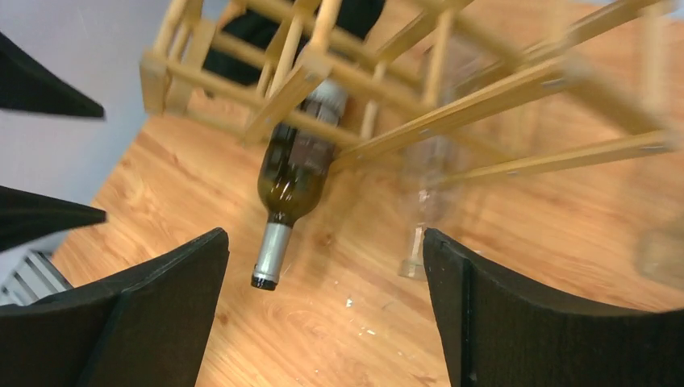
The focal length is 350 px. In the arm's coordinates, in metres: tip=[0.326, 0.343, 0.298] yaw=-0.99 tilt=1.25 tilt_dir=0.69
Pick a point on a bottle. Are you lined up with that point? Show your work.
Bottle: pixel (298, 157)
Spot straight below the gripper: (404, 292)
Offset right in the image ≈ -0.089 m
Offset up in the image ≈ 0.129 m
Image right, in the arm's axes = (cos(yaw), sin(yaw)) = (cos(-0.99), sin(-0.99)) = (0.549, -0.836)
Image up, in the arm's axes = (-sin(yaw), cos(yaw)) = (0.836, 0.549)
Move = offset right × image right + offset up × image up = -0.089 × (0.549, -0.836) + 0.129 × (0.836, 0.549) = (0.059, 0.145) m
Goal = tip + move = (0.326, 0.343) + (0.059, 0.145) = (0.385, 0.488) m
Length of the move = √(0.059² + 0.145²) = 0.157 m
Lined up (within 0.02 m)? 0.157 ≥ 0.02, so no
